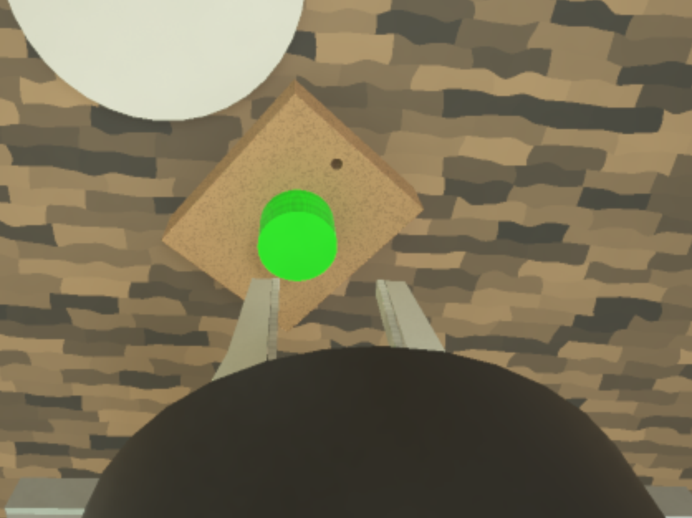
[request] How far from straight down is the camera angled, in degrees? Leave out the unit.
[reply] 31
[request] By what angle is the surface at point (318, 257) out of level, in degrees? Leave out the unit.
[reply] 0
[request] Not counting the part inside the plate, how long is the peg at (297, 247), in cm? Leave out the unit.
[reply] 1.8
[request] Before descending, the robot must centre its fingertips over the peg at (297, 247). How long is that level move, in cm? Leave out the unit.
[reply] 1.9
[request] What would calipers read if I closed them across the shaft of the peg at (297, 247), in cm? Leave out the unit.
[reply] 2.7
